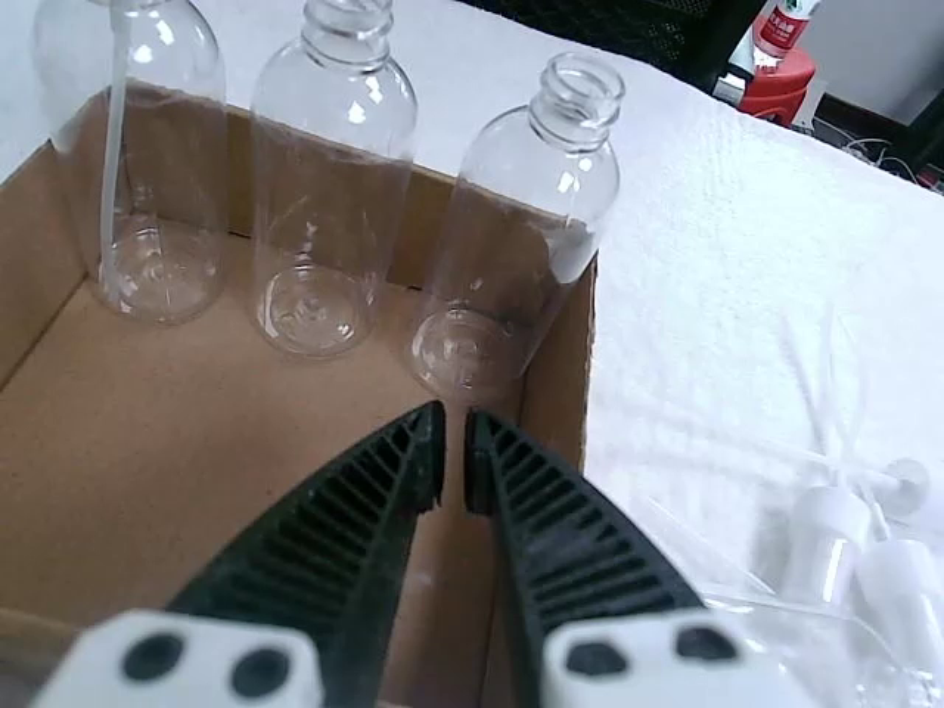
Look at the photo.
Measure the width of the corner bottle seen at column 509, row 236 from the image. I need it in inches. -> 1.7 inches
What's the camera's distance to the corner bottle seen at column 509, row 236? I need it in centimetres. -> 17.7 centimetres
